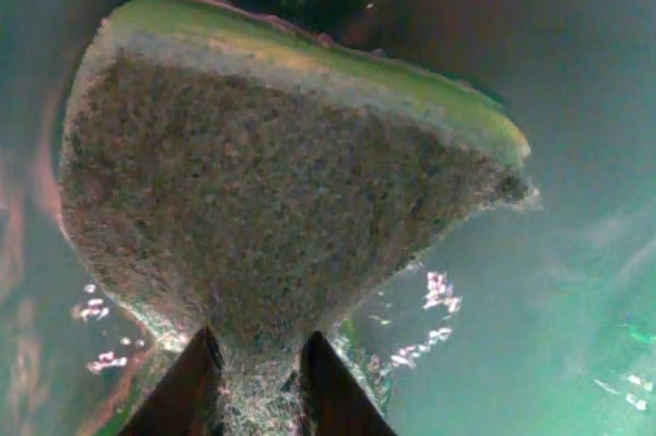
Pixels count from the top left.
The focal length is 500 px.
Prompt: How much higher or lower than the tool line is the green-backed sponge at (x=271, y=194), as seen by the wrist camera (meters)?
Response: Up by 0.038 metres

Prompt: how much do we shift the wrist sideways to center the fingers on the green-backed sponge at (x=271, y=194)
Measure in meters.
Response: Right by 0.003 metres

